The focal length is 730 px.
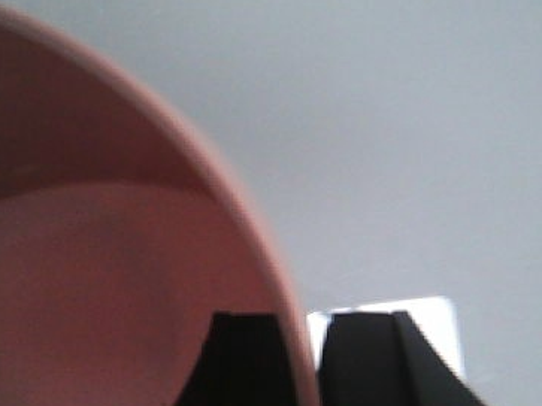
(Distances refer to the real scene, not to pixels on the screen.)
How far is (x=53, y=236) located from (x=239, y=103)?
0.344 feet

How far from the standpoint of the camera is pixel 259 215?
0.253 metres

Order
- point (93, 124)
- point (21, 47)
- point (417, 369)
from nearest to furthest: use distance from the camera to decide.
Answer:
point (417, 369), point (93, 124), point (21, 47)

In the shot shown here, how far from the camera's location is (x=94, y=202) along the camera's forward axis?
176mm

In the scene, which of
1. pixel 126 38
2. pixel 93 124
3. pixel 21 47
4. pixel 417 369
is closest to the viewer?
pixel 417 369

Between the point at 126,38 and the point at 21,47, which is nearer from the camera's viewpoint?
the point at 21,47

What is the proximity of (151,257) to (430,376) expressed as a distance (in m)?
0.096

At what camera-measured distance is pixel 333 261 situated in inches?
10.53

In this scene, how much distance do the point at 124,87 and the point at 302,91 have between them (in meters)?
0.064

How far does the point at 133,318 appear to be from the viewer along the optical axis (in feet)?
0.573

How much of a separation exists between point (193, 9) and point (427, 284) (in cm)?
13.1

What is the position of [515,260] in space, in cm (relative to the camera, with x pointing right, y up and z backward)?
(9.2, -2.1, -27.3)

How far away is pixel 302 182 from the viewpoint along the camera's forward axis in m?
0.266

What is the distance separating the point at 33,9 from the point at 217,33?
62 millimetres

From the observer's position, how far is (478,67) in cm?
27.2

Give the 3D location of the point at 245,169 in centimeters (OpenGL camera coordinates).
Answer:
(-0.9, 1.2, -26.3)

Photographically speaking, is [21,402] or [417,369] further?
[21,402]

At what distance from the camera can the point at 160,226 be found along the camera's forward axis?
177 mm

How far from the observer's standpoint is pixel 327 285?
0.267 m

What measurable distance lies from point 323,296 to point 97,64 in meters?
0.112

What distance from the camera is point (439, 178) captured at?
271 mm

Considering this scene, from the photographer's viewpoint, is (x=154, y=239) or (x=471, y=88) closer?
(x=154, y=239)

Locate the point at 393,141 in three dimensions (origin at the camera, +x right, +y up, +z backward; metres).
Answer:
(0.045, 0.023, -0.269)
